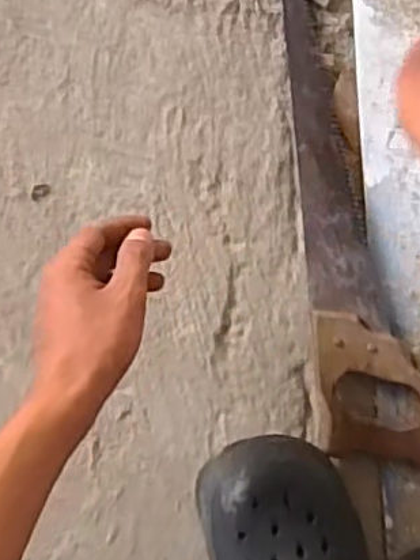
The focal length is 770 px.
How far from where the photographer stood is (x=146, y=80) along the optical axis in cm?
63.6

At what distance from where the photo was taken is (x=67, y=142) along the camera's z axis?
2.092 ft

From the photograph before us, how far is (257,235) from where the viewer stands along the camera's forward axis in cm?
64.8

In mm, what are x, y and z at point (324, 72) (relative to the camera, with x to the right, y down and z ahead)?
(96, -175, 630)

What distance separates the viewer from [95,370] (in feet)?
1.51

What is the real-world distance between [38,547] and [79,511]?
0.127 ft

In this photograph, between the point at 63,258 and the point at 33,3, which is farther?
the point at 33,3

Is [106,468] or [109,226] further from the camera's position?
[106,468]

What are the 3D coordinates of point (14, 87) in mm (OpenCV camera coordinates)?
(-160, -158, 635)

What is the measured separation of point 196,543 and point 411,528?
0.18 m

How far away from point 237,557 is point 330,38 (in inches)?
16.26

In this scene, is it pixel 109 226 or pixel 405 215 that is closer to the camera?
pixel 109 226

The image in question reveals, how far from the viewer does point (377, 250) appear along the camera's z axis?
64.7cm

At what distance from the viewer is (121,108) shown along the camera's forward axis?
637 mm

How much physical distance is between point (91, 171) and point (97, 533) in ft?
0.94

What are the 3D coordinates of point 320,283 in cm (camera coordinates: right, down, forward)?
(9.1, 0.2, 63.4)

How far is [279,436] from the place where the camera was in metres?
0.63

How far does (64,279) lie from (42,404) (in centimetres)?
8.0

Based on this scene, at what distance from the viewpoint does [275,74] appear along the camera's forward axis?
2.099 ft

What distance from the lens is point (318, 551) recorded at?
23.82 inches

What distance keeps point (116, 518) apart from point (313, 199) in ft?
0.98
